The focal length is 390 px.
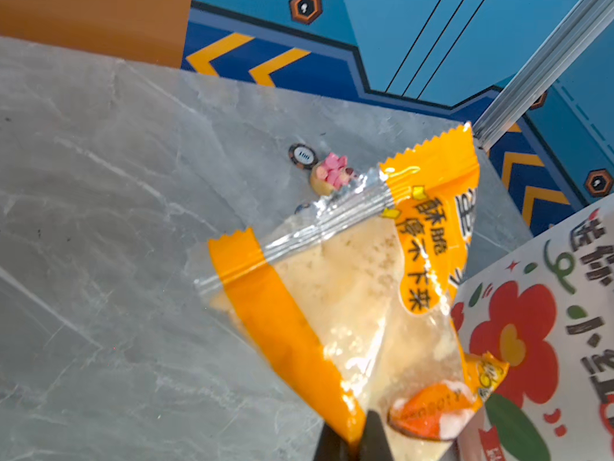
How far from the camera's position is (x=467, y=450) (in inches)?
13.33

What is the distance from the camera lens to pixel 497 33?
59.7cm

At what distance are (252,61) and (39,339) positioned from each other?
0.394 m

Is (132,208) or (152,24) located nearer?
(132,208)

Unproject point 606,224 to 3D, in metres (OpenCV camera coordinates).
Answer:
(0.203, -0.004, 0.241)

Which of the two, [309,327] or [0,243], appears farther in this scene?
[0,243]

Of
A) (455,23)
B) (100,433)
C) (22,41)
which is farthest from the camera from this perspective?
(455,23)

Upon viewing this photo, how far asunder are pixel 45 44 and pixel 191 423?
0.403 meters

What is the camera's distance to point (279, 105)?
1.795ft

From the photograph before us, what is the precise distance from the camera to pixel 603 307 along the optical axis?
226 millimetres

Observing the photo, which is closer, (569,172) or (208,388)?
(208,388)

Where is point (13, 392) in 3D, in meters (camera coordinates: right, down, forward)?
(-0.191, 0.099, 0.288)

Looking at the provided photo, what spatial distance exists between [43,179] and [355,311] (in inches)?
14.76

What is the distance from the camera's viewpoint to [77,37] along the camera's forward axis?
0.471m

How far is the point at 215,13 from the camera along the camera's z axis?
1.576ft

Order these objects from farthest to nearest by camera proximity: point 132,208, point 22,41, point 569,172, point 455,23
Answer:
point 569,172 > point 455,23 > point 22,41 > point 132,208

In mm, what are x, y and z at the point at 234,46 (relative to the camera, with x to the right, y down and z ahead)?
(-93, -229, 522)

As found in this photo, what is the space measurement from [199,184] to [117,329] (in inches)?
6.24

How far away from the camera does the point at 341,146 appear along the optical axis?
549 mm

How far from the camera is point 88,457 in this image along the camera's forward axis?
28.3 cm

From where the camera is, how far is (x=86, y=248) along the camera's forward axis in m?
0.354

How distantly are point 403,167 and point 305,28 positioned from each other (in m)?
0.492

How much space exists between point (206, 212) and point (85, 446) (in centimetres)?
20.3
